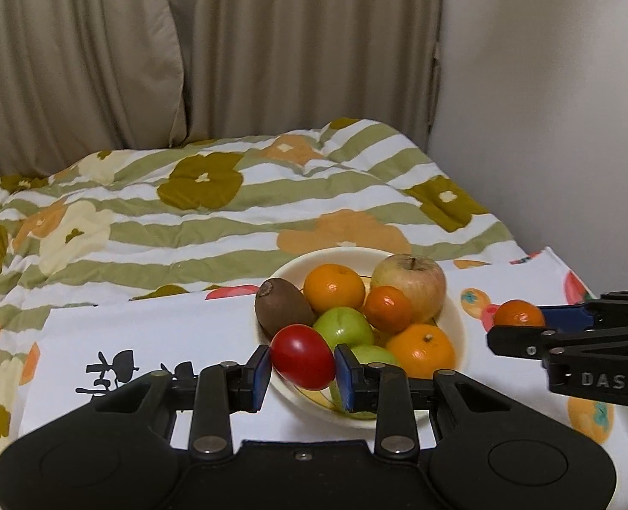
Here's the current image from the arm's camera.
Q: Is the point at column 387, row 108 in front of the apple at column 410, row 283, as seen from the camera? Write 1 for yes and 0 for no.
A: 0
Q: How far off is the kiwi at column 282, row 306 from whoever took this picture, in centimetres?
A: The kiwi at column 282, row 306 sits about 25.6 centimetres away.
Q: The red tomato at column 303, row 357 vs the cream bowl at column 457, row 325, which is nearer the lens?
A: The red tomato is closer to the camera.
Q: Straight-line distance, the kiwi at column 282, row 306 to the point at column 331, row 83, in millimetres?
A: About 1191 millimetres, straight-line.
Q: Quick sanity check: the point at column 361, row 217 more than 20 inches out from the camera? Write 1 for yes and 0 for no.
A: 1
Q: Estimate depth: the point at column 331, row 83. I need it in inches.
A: The depth is 46.3 inches.
